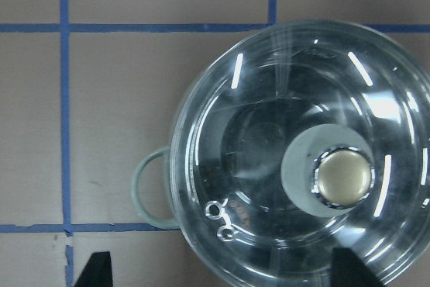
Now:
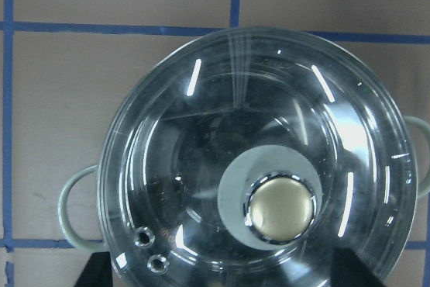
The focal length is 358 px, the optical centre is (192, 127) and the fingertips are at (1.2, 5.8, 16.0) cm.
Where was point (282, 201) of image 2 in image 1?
[344, 170]
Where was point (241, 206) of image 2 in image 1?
[306, 178]
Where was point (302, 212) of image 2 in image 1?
[363, 178]
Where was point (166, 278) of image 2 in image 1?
[229, 250]
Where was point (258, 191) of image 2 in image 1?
[322, 163]
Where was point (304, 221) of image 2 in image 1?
[364, 187]
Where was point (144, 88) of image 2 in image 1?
[206, 79]
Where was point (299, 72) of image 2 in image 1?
[341, 61]
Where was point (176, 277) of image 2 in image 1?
[237, 249]
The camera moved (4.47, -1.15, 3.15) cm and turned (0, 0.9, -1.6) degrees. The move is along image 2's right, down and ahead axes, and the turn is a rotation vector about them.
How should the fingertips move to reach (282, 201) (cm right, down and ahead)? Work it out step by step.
In image 1: (344, 170)
Lens distortion: small
Corrected for the turn = (344, 170) rotated by (0, -0.9, 1.6) degrees = (336, 174)
Parallax in x = 336 - 282 = 54 px
Pixels from centre = 336 - 192 = 144 px
Depth = (focal length · move right - pixels from centre · move ahead) / parallax = (358 · 4.47 - 144 · 3.15) / 54 = (1600.26 - 453.6) / 54 = 1146.66 / 54 = 21.2 cm
Right of the camera = (x - centre x) · depth / focal length = (282 - 192) · 21.2 / 358 = 5.3 cm
Down from the camera = (y - centre y) · depth / focal length = (201 - 127) · 21.2 / 358 = 4.4 cm
From the fingertips = (right, down, depth) - fingertips = (5.3, 4.4, 21.2) - (1.2, 5.8, 16.0) = (4.1, -1.4, 5.2) cm
Between the fingers? no
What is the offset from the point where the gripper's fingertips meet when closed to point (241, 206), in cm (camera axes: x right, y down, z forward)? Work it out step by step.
In image 1: (306, 178)
Lens distortion: small
Corrected for the turn = (306, 178) rotated by (0, -0.9, 1.6) degrees = (298, 181)
Parallax in x = 298 - 241 = 57 px
Pixels from centre = 298 - 192 = 106 px
Depth = (focal length · move right - pixels from centre · move ahead) / parallax = (358 · 4.47 - 106 · 3.15) / 57 = (1600.26 - 333.9) / 57 = 1266.36 / 57 = 22.2 cm
Right of the camera = (x - centre x) · depth / focal length = (241 - 192) · 22.2 / 358 = 3.0 cm
Down from the camera = (y - centre y) · depth / focal length = (206 - 127) · 22.2 / 358 = 4.9 cm
From the fingertips = (right, down, depth) - fingertips = (3.0, 4.9, 22.2) - (1.2, 5.8, 16.0) = (1.8, -0.9, 6.2) cm
Between the fingers? no
